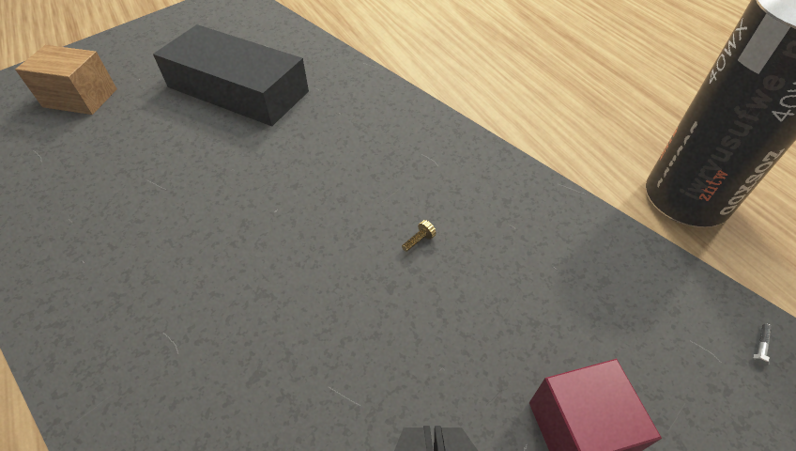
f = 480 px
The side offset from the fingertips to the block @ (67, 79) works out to 24.1 cm to the left.
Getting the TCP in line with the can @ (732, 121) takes 16.5 cm to the right and 6.4 cm up.
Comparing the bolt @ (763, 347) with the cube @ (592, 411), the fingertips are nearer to the cube.
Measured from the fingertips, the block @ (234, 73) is 32.0 cm away.
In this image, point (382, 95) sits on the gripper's left.
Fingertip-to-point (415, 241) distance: 18.4 cm.
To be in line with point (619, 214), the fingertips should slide 13.9 cm to the right.
